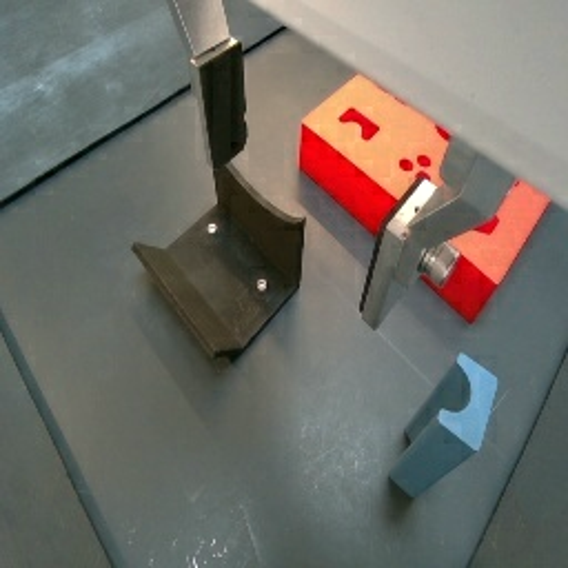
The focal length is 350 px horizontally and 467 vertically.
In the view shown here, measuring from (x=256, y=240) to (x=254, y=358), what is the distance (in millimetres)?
93

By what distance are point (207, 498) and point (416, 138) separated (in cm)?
33.1

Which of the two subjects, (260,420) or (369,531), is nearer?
(369,531)

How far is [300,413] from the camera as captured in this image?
0.291 metres

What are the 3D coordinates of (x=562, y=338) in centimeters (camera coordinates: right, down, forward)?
(26.9, 3.9, 32.4)

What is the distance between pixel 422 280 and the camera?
35.1 cm

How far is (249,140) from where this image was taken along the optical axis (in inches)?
17.45

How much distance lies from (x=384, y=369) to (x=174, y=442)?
0.611 ft

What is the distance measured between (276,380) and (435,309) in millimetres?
165

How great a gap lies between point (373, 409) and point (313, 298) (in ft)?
0.314

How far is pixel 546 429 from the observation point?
10.71 inches

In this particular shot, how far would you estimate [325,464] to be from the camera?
273 millimetres

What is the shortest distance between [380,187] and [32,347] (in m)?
0.347

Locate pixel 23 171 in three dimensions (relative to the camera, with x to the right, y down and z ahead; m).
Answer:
(-0.294, -0.097, 0.397)

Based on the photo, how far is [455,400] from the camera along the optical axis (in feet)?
0.697

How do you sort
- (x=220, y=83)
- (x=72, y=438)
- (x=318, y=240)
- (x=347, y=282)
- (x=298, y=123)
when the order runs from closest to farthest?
(x=220, y=83) → (x=72, y=438) → (x=347, y=282) → (x=318, y=240) → (x=298, y=123)

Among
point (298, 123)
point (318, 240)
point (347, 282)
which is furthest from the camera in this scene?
point (298, 123)

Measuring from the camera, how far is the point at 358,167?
34.9 cm

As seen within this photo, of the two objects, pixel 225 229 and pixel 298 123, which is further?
pixel 298 123

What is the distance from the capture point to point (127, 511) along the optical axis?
0.843 feet

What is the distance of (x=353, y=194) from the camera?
1.215ft

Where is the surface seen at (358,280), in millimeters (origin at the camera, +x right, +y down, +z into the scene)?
(82, -2, 350)

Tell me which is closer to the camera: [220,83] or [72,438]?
[220,83]
